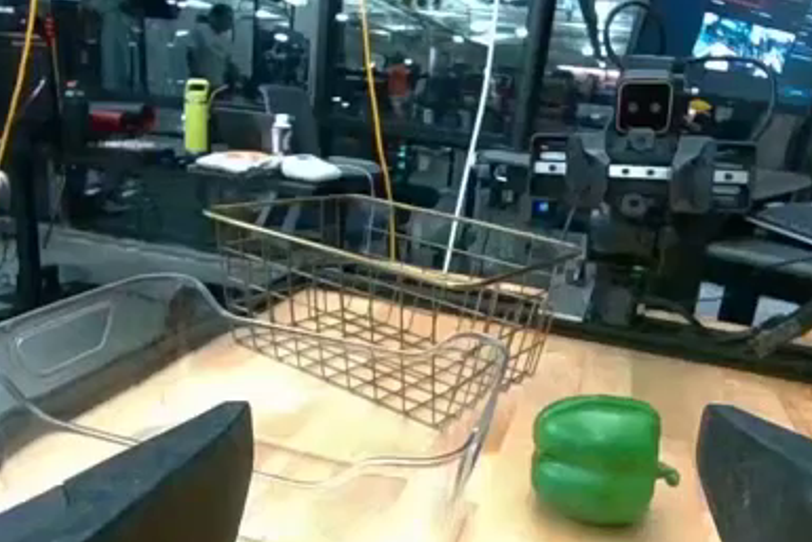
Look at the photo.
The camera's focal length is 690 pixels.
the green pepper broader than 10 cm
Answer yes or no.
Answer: no
